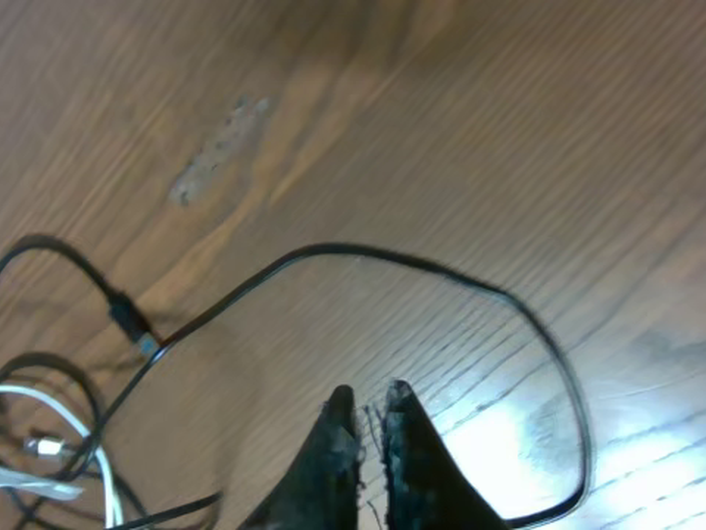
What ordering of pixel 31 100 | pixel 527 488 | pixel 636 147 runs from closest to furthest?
pixel 636 147 → pixel 527 488 → pixel 31 100

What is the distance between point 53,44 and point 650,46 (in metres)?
0.330

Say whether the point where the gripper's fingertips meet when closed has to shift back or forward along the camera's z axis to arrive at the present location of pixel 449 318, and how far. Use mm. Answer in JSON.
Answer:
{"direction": "forward", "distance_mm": 163}

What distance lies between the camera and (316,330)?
0.907 ft

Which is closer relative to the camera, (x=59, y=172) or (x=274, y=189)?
(x=274, y=189)

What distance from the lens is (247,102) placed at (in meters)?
0.266

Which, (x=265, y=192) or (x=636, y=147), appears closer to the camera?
(x=636, y=147)

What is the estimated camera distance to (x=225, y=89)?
10.55 inches

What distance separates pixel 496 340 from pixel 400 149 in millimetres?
114

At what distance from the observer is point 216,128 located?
27.3 centimetres

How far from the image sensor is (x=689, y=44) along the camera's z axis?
21.4 cm

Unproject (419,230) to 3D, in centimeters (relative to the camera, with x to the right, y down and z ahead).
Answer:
(3.6, -1.8, 25.5)

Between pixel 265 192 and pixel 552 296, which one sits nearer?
pixel 552 296

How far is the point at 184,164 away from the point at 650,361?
275mm

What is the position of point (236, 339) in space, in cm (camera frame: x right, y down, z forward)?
(-7.0, 4.5, 28.9)

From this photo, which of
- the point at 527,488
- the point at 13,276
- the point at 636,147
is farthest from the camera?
the point at 13,276

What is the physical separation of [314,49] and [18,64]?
7.57 inches

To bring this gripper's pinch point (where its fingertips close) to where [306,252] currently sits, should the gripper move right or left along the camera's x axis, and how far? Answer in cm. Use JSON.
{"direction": "left", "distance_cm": 2.7}

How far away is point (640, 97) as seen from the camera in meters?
0.222

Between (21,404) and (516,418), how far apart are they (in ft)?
1.084

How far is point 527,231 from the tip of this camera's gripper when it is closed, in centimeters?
17.9

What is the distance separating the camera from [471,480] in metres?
0.268

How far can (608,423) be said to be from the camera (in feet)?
0.808

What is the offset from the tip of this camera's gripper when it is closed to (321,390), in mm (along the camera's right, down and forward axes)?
(-20, 39, 186)

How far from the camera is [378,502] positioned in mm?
281

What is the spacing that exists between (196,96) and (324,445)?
9.88 inches

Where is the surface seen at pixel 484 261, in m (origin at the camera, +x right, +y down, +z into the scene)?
(0.069, -0.002, 0.249)
